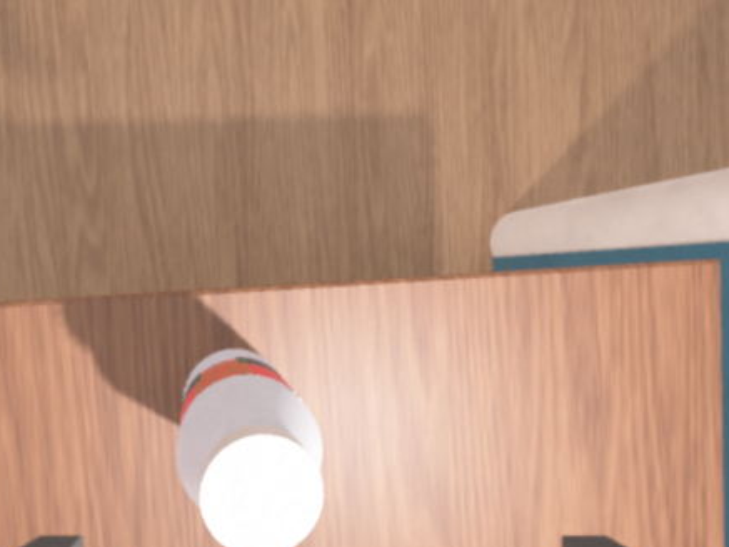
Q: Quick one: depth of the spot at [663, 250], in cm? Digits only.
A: 68.3
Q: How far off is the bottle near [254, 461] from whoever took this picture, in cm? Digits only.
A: 16.3
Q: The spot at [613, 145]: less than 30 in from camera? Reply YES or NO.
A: NO
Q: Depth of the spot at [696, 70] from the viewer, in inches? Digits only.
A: 44.7
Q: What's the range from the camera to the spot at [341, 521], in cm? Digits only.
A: 30.6
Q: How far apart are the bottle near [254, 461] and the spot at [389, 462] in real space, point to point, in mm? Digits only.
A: 158
